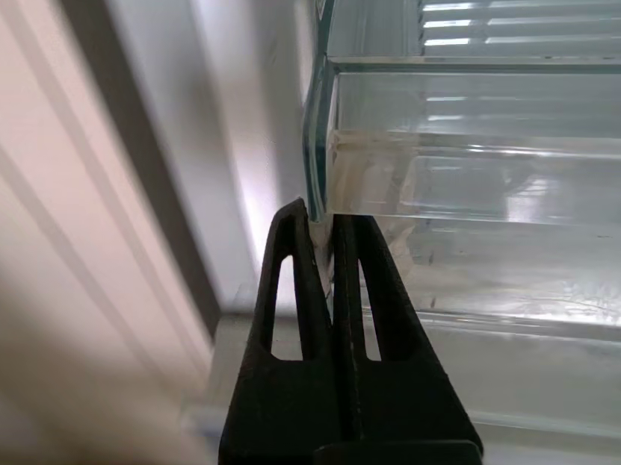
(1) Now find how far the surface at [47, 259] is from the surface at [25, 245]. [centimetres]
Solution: 1.7 centimetres or so.
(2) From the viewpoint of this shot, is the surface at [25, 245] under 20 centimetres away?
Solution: Nope.
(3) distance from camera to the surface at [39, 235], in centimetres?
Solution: It's 29.7 centimetres away.
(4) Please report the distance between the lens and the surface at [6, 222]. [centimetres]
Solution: That's 28.6 centimetres.
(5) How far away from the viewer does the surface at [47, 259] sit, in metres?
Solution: 0.315 metres, roughly.
